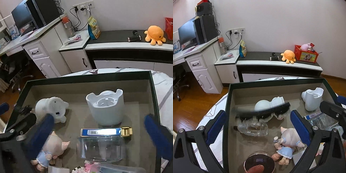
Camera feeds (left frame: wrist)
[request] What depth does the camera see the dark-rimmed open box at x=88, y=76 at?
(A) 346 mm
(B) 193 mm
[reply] (B) 193 mm
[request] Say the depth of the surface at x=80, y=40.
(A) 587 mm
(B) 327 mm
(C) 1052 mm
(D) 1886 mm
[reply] (C) 1052 mm
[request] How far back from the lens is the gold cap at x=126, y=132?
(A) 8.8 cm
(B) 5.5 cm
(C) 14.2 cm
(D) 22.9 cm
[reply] (C) 14.2 cm
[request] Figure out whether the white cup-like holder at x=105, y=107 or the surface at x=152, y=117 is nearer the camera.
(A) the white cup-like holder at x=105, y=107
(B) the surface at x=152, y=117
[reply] (B) the surface at x=152, y=117
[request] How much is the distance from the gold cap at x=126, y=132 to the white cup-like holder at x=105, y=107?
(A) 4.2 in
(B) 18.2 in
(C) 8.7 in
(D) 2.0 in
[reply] (D) 2.0 in
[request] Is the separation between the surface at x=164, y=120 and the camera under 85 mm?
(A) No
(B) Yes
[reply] (A) No
